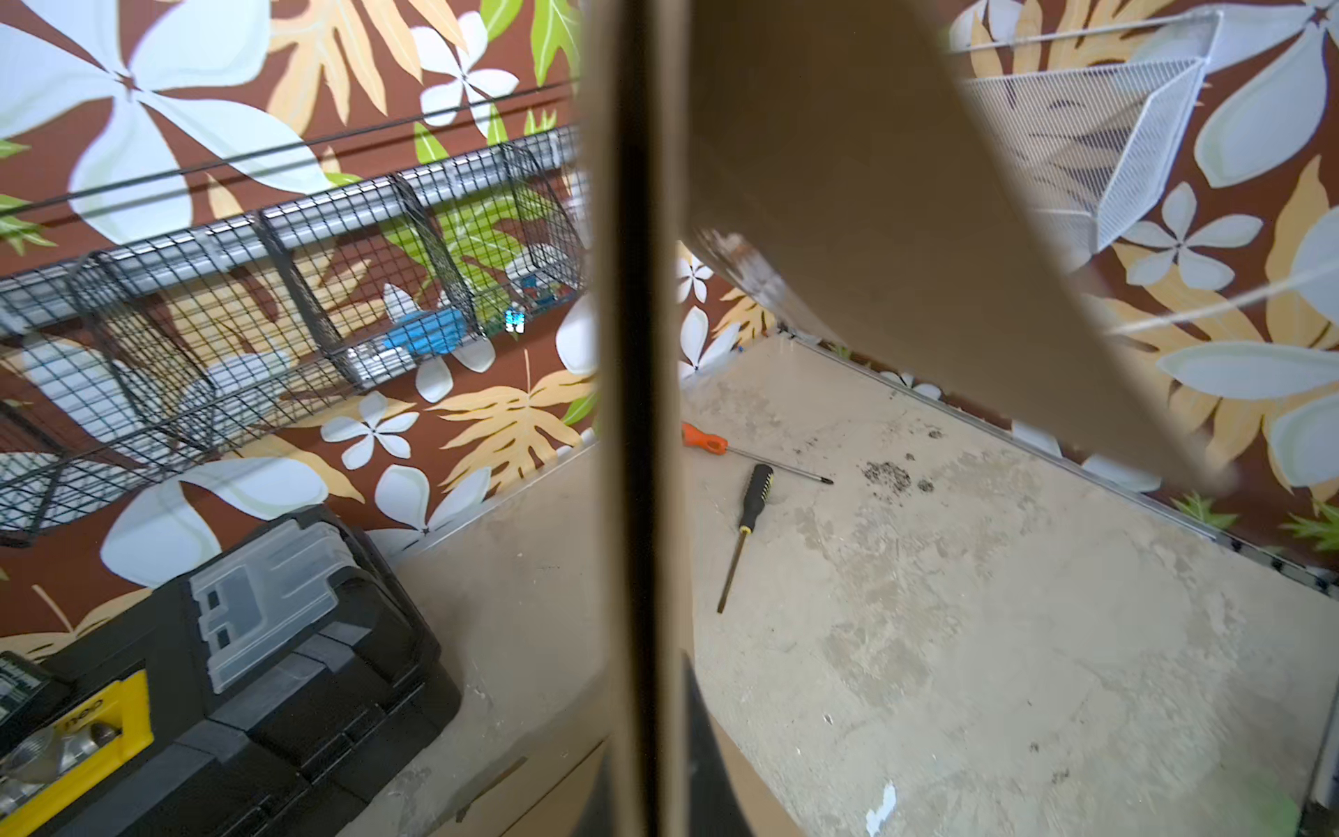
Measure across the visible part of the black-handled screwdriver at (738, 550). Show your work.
Real span ≈ 18.5 cm
Opposite edges: (719, 613), (765, 465)
Apparent span = √((765 - 719)² + (613 - 465)²) = 155 px
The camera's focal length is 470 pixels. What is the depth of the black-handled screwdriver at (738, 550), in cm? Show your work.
Distance = focal length · real span / apparent span = 470 · 18.5 / 155 = 56.1 cm
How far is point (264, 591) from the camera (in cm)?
37.1
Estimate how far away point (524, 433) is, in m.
0.698
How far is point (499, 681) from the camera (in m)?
0.481
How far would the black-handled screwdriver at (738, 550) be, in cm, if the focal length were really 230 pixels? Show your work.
Distance = focal length · real span / apparent span = 230 · 18.5 / 155 = 27.5 cm
